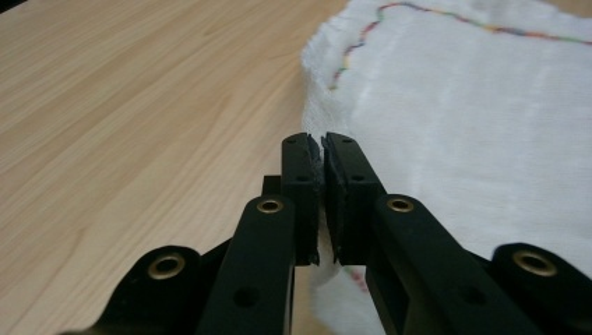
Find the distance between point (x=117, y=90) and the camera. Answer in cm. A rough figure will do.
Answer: 21 centimetres
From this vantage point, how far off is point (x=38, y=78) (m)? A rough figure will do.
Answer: 0.22 metres
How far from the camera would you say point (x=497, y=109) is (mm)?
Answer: 187 millimetres
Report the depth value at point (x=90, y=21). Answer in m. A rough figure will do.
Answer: 0.26 metres
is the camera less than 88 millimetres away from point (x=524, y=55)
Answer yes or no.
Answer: No
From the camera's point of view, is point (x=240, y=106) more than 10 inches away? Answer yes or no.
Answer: No
